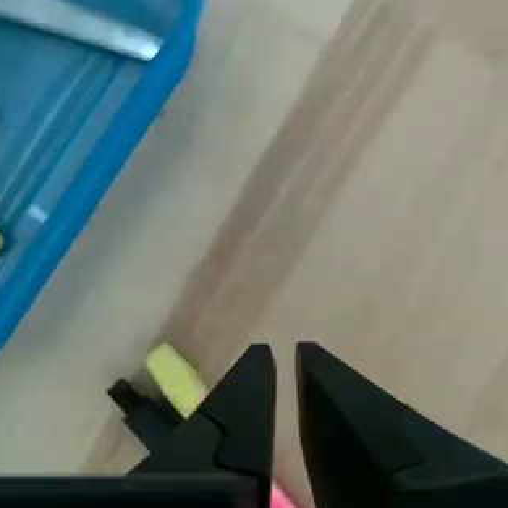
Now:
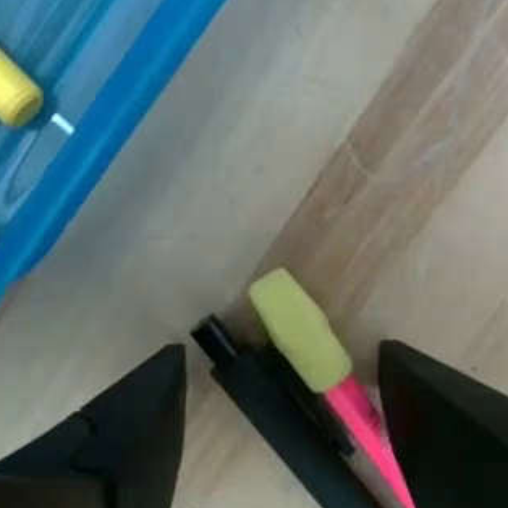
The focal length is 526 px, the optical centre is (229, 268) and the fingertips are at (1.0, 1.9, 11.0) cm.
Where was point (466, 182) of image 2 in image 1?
[285, 276]
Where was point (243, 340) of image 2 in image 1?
[143, 394]
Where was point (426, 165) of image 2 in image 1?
[261, 268]
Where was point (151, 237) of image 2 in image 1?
[84, 328]
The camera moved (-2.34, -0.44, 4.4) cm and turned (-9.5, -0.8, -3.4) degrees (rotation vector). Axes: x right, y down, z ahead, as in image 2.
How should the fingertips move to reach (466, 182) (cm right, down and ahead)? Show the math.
Same point in image 1: (285, 276)
Lens distortion: small
Without the rotation = (285, 276) rotated by (9.5, 0.8, 3.4) degrees = (295, 192)
Shift in x = 295 − 466 = -171 px
Pixels from centre = 295 − 229 = 66 px
Depth = (focal length × move right − pixels from centre × move ahead) / shift = (526 × (-2.34) − 66 × 4.4) / (-171) = (-1230.84 − 290.4) / (-171) = -1521.24 / (-171) = 8.9 cm
Right of the camera = (x − centre x) × depth / focal length = (466 − 229) × 8.9 / 526 = 4.0 cm
Down from the camera = (y − centre y) × depth / focal length = (182 − 268) × 8.9 / 526 = -1.5 cm
From the fingertips = (right, down, depth) − fingertips = (4.0, -1.5, 8.9) − (1.0, 1.9, 11.0) = (3.0, -3.4, -2.1) cm
If I closed now, would that point be between the fingertips? no
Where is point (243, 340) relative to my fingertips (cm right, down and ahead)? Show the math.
Same point in image 1: (143, 394)
Lens distortion: small
Without the rotation = (143, 394) rotated by (9.5, 0.8, 3.4) degrees = (148, 299)
Shift in x = 148 − 243 = -95 px
Pixels from centre = 148 − 229 = -81 px
Depth = (focal length × move right − pixels from centre × move ahead) / shift = (526 × (-2.34) − (-81) × 4.4) / (-95) = (-1230.84 − (-356.4)) / (-95) = -874.44 / (-95) = 9.2 cm
Right of the camera = (x − centre x) × depth / focal length = (243 − 229) × 9.2 / 526 = 0.2 cm
Down from the camera = (y − centre y) × depth / focal length = (340 − 268) × 9.2 / 526 = 1.3 cm
From the fingertips = (right, down, depth) − fingertips = (0.2, 1.3, 9.2) − (1.0, 1.9, 11.0) = (-0.8, -0.6, -1.8) cm
If I closed now, would that point be between the fingertips? maybe
